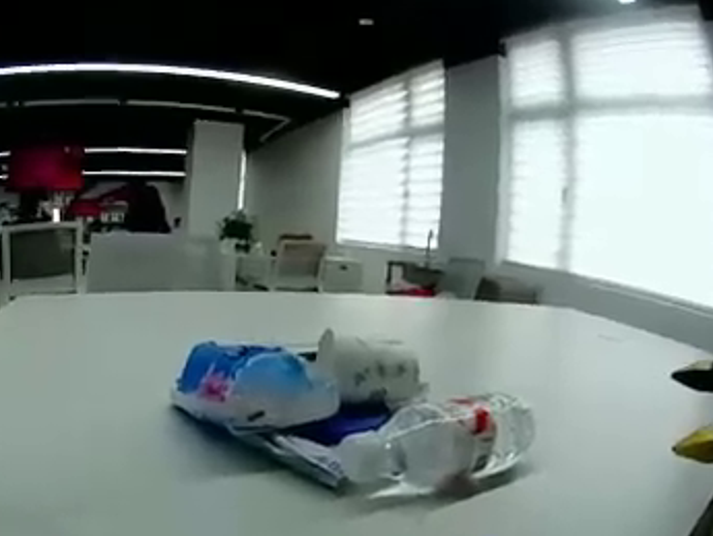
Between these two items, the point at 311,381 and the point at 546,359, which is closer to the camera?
the point at 311,381

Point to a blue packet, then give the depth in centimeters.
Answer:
(251, 383), 29.9 centimeters

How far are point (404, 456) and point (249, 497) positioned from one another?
10.9cm

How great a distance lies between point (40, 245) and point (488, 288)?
280.5 centimetres

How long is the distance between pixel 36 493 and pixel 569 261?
2.949 metres

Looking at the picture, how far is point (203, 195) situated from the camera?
5582 mm

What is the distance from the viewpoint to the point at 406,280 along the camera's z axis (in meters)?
3.442

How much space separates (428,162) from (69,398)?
390.5cm

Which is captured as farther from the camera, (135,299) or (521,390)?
(135,299)

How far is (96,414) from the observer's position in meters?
0.329

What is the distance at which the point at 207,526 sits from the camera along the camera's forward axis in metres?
0.210

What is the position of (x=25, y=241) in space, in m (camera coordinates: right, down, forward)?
(-2.008, -0.264, 2.159)

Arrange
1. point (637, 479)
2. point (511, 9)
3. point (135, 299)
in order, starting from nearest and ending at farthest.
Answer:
1. point (637, 479)
2. point (135, 299)
3. point (511, 9)

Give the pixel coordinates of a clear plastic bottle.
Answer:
[441, 441]

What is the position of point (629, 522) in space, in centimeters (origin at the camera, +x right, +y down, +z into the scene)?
(22.1, 17.3, 24.6)

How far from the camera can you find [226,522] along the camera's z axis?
0.218m

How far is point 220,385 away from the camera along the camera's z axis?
0.297 metres

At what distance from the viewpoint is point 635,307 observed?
2189mm

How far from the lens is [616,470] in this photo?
33.0 centimetres
